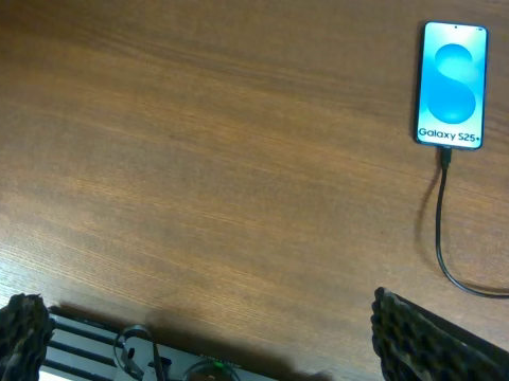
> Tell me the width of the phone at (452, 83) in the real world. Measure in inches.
3 inches
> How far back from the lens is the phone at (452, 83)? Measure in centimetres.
41 centimetres
